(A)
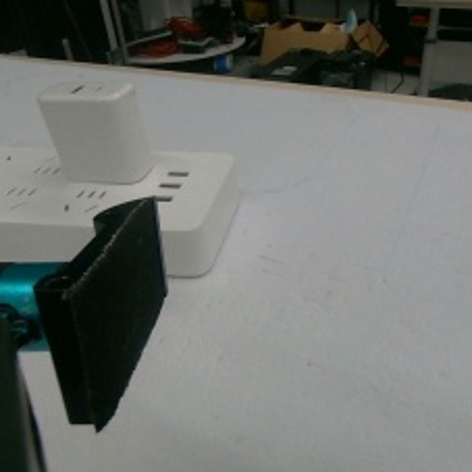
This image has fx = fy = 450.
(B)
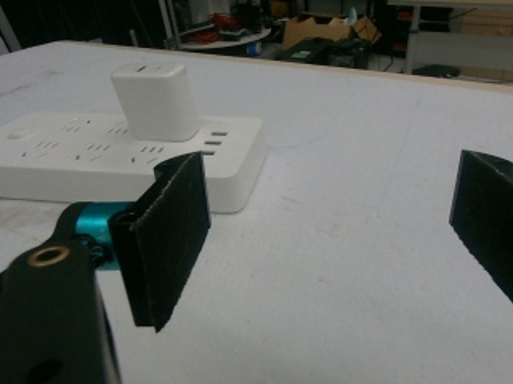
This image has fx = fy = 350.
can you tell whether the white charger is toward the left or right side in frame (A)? left
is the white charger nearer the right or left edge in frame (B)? left
